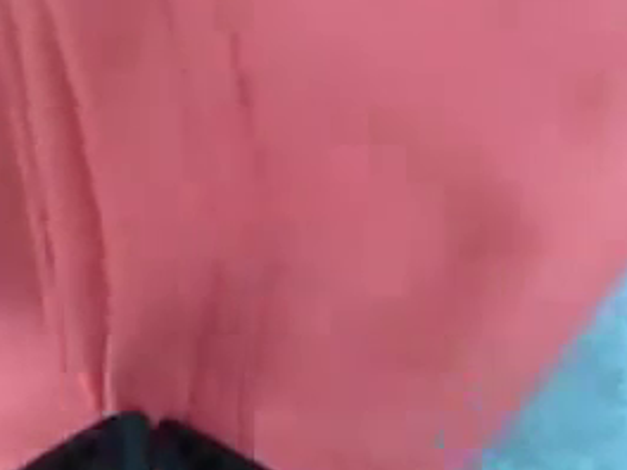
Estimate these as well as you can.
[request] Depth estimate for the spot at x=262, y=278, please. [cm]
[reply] About 12.9 centimetres
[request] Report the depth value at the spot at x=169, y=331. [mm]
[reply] About 129 millimetres
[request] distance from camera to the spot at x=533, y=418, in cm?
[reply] About 15.6 centimetres
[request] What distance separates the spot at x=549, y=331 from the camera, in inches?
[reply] About 5.4 inches
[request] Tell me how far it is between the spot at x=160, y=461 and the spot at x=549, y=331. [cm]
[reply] About 5.2 centimetres
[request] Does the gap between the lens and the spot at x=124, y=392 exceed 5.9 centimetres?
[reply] Yes
